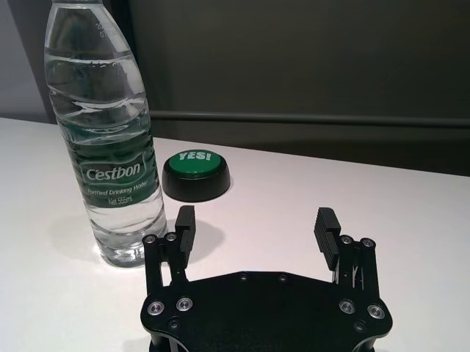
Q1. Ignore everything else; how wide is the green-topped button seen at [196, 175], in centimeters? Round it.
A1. 8 cm.

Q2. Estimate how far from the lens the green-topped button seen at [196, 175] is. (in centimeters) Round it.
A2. 34 cm.

